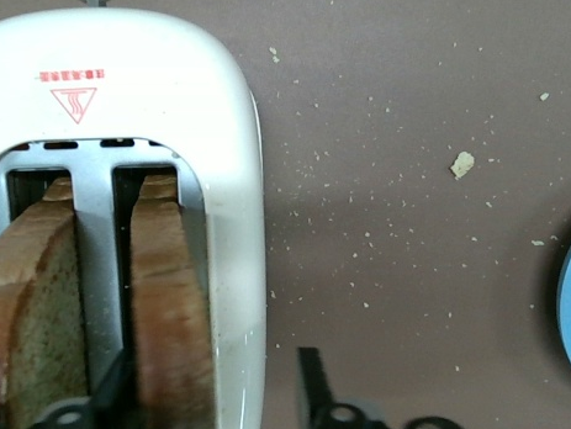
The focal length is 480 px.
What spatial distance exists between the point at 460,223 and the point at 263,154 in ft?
0.505

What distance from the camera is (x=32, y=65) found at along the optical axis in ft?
0.543

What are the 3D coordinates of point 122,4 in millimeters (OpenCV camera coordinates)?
(-112, -145, 313)

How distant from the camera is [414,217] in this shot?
35.8cm

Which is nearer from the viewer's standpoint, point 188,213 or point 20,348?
point 20,348

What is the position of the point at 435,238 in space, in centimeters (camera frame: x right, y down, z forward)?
(11.0, 1.7, 36.2)

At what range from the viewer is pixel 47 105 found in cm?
16.9

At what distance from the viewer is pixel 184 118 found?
0.176 meters

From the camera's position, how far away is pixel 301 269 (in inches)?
14.11

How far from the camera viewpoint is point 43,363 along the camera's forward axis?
0.474ft

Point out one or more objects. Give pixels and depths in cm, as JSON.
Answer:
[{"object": "bread slice", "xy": [169, 329], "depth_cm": 12.1}]

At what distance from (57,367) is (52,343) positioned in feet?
0.033

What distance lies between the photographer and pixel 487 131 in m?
0.351

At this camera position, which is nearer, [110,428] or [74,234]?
[110,428]

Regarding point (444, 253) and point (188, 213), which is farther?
point (444, 253)

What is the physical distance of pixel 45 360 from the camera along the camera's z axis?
0.146 m

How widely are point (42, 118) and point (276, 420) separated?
0.299 m

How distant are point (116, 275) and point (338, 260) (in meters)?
0.202
